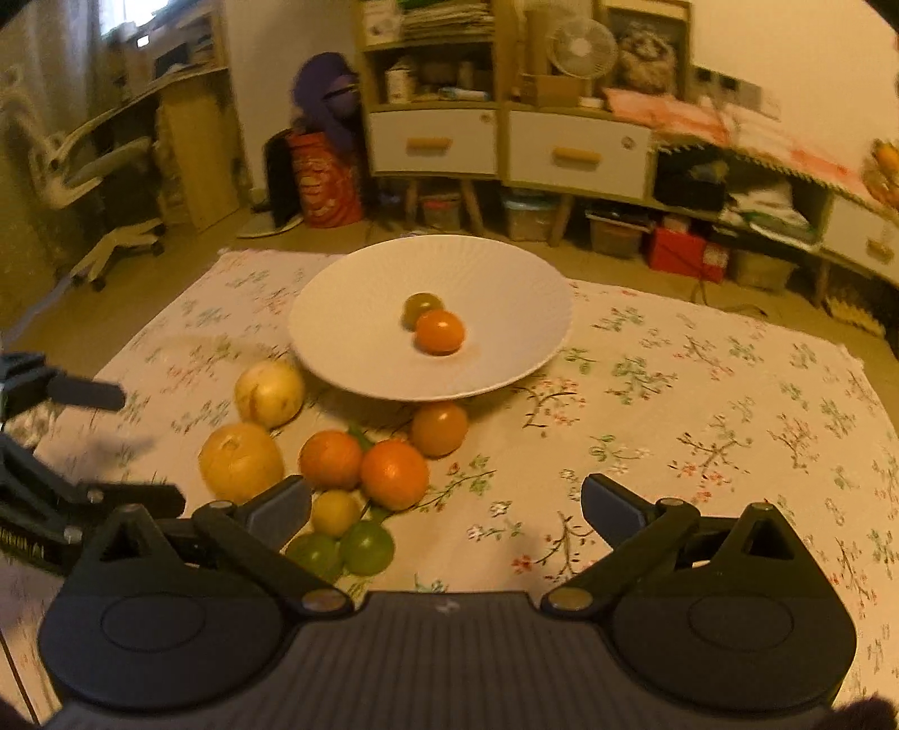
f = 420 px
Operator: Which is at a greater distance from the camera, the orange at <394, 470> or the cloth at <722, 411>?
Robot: the cloth
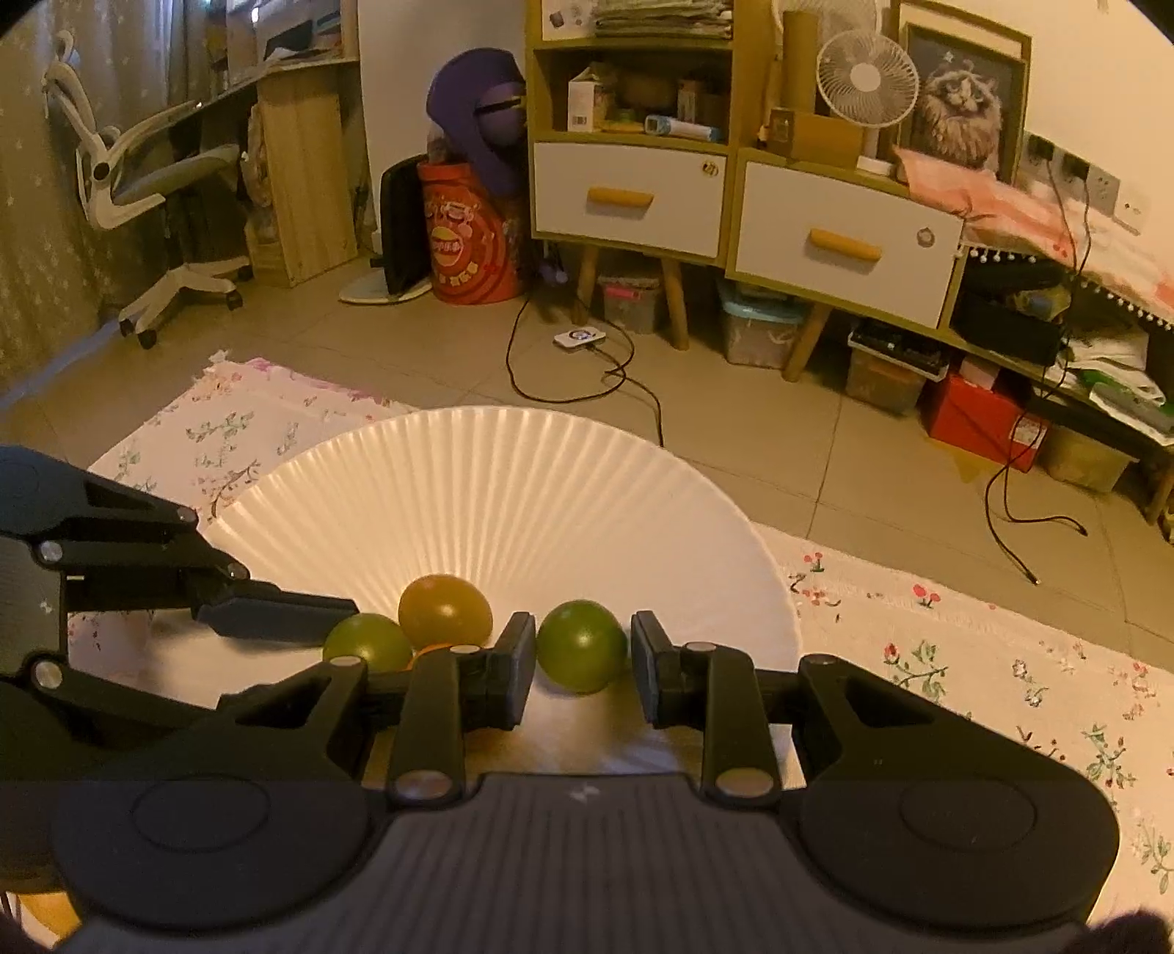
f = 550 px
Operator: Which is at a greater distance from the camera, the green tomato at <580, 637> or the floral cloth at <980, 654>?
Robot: the floral cloth
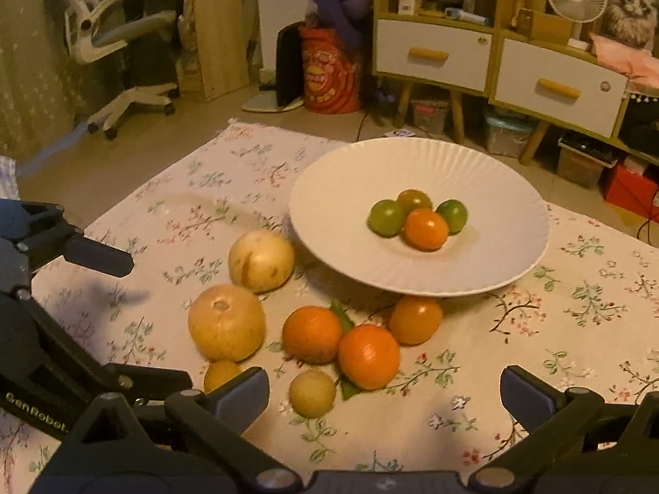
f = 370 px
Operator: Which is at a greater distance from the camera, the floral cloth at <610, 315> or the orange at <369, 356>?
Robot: the floral cloth
